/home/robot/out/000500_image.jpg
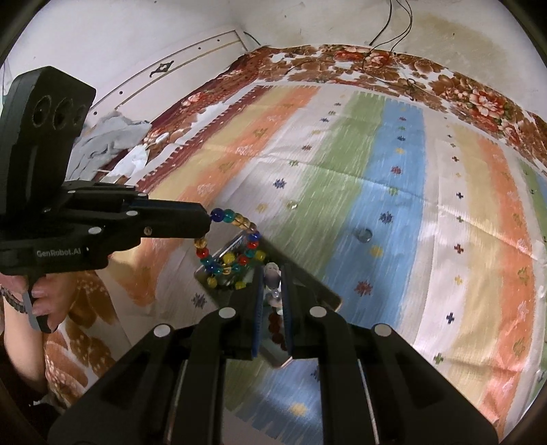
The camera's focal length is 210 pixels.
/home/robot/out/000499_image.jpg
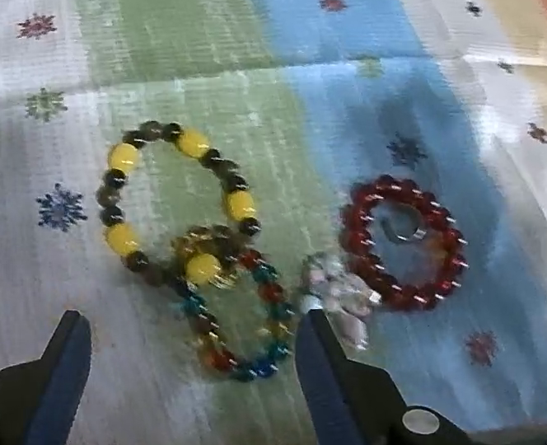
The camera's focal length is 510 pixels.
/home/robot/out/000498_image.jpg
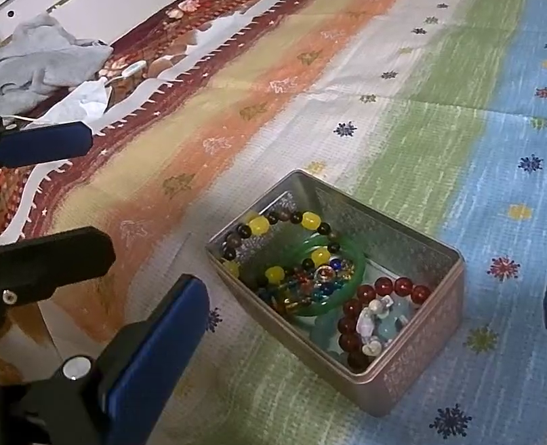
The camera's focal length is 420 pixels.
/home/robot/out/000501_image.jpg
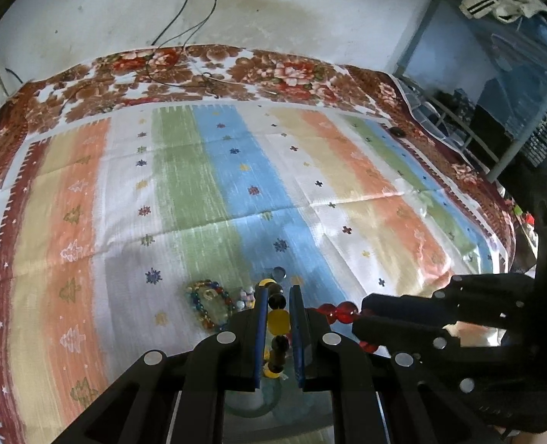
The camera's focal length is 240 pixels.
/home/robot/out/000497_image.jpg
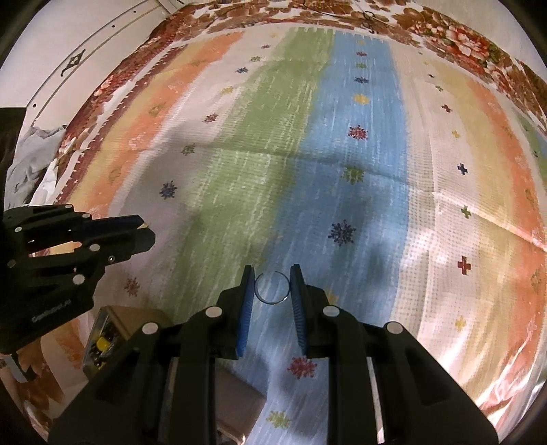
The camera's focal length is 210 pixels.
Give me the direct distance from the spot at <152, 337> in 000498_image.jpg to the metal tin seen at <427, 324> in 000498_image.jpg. Around 15.6 cm
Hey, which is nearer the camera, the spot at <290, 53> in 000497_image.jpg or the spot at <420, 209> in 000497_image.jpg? The spot at <420, 209> in 000497_image.jpg
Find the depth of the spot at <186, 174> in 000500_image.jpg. Around 44.1 cm
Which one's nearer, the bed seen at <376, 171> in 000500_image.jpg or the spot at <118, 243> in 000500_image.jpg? The spot at <118, 243> in 000500_image.jpg
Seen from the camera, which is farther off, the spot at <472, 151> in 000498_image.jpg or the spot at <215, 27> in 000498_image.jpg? The spot at <215, 27> in 000498_image.jpg
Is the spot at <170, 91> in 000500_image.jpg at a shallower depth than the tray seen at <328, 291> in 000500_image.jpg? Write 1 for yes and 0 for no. 0
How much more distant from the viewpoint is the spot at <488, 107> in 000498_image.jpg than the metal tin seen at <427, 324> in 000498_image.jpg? Around 17.4 cm
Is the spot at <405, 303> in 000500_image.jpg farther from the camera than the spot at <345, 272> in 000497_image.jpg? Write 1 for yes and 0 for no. 1
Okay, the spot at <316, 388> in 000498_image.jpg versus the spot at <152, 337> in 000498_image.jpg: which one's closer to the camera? The spot at <152, 337> in 000498_image.jpg
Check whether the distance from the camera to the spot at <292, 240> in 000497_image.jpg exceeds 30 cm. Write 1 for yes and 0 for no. 0
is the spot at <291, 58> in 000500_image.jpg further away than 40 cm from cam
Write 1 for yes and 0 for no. 1
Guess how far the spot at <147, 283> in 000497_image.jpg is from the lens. Around 18.5 cm
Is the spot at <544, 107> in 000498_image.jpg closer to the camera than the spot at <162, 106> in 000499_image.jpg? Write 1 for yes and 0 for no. 0
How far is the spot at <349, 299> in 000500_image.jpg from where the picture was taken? Around 23.7 cm
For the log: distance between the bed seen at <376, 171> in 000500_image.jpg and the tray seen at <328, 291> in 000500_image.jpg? Around 26.2 cm
